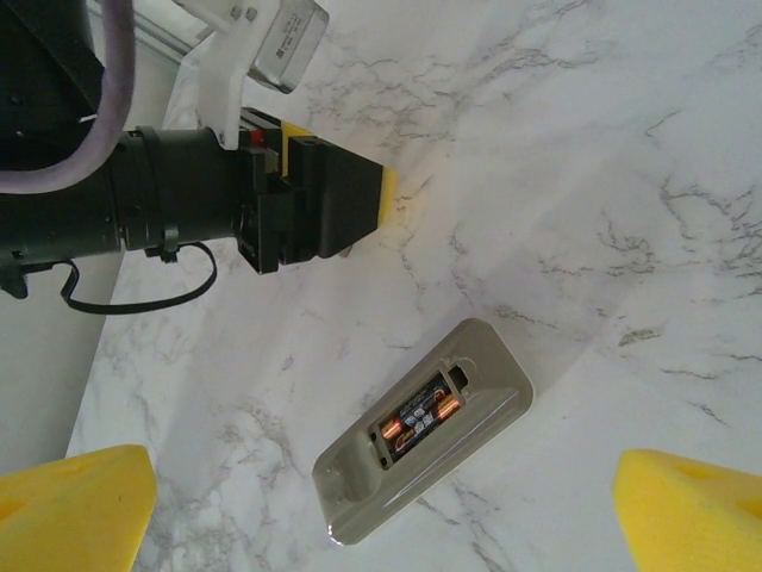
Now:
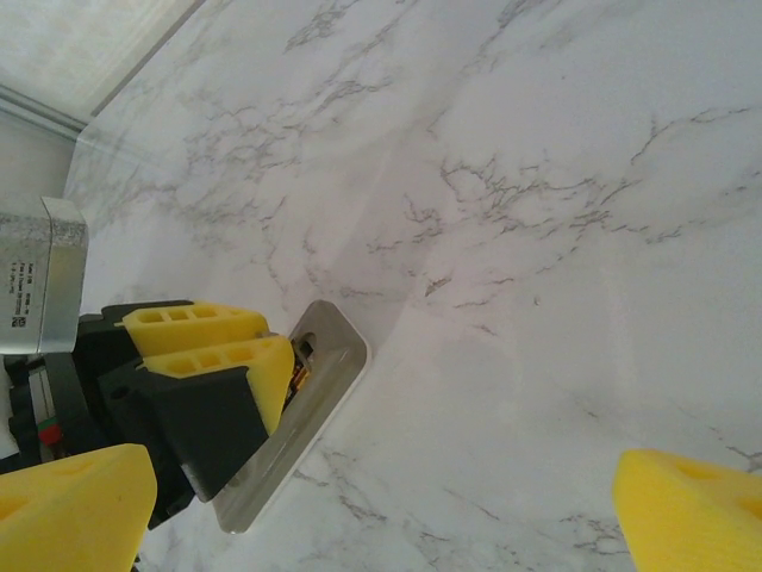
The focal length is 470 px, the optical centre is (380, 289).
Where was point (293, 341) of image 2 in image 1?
[440, 361]
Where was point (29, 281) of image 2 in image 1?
moved
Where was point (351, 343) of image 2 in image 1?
[518, 384]
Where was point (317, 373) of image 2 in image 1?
[471, 409]
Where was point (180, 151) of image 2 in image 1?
[299, 98]
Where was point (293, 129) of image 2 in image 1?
[448, 97]
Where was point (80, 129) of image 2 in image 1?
[185, 52]
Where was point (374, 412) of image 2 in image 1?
[530, 464]
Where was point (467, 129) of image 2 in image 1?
[710, 143]
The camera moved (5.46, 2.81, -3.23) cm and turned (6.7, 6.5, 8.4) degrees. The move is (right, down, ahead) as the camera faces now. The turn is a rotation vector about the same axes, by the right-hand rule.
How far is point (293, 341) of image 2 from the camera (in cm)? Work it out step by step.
Same point in image 1: (440, 361)
Lens distortion: small
Without the rotation = (440, 361) rotated by (-6.7, -6.5, -8.4) degrees = (401, 412)
Shift in x = 401 − 293 = 108 px
Pixels from centre = 401 − 380 = 21 px
Depth = (focal length × move right − pixels from centre × move ahead) ÷ shift = (470 × 5.46 − 21 × (-3.23)) ÷ 108 = (2566.2 − (-67.83)) ÷ 108 = 2634.03 ÷ 108 = 24.4 cm
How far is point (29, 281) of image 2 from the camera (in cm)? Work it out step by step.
Same point in image 1: it moved, so can't triangulate
Depth ≈ 13.3 cm
